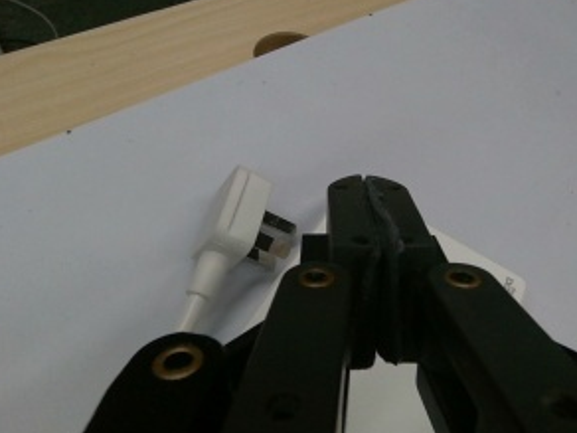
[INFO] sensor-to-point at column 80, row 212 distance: 20 cm
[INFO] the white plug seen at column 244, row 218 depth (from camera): 16 cm
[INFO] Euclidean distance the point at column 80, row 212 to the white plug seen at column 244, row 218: 8 cm
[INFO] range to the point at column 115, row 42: 29 cm
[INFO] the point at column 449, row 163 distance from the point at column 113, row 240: 17 cm
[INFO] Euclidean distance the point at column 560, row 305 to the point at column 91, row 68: 29 cm
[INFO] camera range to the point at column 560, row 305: 18 cm
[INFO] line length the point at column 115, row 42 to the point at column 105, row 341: 20 cm
